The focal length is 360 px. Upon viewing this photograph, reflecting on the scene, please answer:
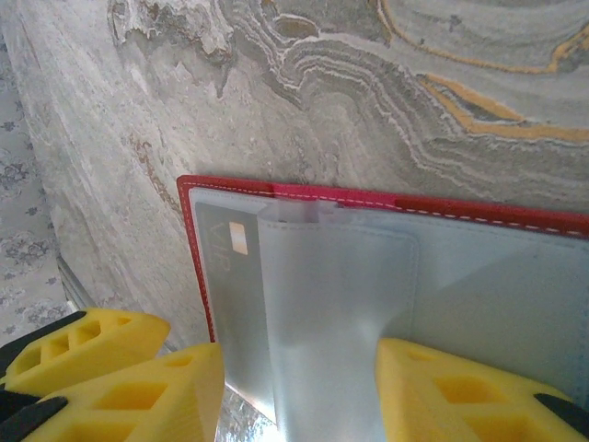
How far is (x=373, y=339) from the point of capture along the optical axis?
97mm

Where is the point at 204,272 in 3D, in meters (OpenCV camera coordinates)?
(-0.040, 0.022, 0.159)

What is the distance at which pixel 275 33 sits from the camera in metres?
0.10

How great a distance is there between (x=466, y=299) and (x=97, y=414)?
0.07 metres

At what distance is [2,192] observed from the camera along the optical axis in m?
0.46

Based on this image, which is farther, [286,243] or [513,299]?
[286,243]

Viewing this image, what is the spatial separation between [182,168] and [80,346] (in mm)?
88

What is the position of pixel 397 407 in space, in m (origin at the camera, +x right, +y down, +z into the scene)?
(0.022, 0.040, 0.077)

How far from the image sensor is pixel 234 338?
0.510ft

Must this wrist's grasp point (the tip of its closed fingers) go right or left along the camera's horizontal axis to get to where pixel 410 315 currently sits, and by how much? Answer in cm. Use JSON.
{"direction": "right", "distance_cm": 2.7}

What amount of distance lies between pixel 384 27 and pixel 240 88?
5.5 centimetres

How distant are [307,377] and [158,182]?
4.91 inches

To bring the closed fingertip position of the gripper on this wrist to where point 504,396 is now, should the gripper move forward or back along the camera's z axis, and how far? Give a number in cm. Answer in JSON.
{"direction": "back", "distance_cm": 3.0}

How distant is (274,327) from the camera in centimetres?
11.3

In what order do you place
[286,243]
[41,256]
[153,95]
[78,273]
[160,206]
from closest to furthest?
[286,243] → [153,95] → [160,206] → [78,273] → [41,256]

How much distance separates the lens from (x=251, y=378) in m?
0.15

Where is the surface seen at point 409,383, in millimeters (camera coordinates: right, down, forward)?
(22, 31, 69)

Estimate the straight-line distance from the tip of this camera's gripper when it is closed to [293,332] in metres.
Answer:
0.02

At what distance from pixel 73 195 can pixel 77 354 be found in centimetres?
23.6

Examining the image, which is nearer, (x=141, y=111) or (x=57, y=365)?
(x=57, y=365)

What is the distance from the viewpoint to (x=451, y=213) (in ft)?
0.25

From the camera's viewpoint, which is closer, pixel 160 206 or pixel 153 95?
pixel 153 95

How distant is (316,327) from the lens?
0.10 meters

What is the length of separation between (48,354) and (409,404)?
15.4 cm

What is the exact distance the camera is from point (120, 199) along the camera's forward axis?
0.783 ft

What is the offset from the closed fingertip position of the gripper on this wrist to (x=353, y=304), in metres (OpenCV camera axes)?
(0.015, -0.013, 0.003)

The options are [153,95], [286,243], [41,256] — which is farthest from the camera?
[41,256]
